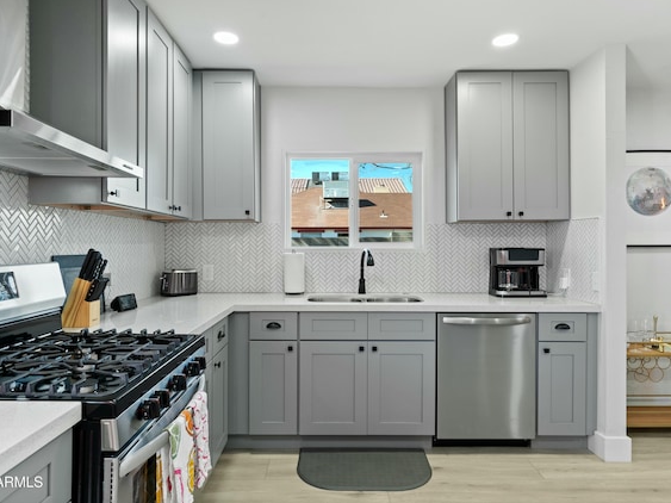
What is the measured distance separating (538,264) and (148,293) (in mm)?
2681

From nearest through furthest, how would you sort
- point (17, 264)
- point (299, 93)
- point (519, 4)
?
point (17, 264) → point (519, 4) → point (299, 93)

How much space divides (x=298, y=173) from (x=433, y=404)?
1.94 meters

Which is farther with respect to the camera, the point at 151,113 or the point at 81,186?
the point at 151,113

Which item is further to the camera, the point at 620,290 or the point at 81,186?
the point at 620,290

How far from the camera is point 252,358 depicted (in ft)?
9.96

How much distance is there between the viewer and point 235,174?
3.37m

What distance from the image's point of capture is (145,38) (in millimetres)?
2460

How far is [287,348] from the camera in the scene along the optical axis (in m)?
3.04

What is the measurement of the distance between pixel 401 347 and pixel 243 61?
2098 mm

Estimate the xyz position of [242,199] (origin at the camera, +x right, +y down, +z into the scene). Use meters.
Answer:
(-0.64, -0.36, 3.38)

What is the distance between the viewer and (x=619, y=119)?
2913 mm

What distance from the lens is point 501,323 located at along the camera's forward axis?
2988 millimetres

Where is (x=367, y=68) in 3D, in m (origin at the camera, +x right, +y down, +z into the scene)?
(0.22, -1.23, 3.30)

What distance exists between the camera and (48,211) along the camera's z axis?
223cm

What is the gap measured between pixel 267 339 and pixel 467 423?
4.40 feet

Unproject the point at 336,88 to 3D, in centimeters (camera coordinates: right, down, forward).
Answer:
(1, -122, 369)

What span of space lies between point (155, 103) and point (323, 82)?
138 cm

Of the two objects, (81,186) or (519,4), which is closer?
(81,186)

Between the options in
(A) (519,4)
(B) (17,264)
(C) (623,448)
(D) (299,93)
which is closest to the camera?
(B) (17,264)

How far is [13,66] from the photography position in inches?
69.7

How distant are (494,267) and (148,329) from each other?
2.38m

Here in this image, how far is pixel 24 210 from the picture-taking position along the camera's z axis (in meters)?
2.07
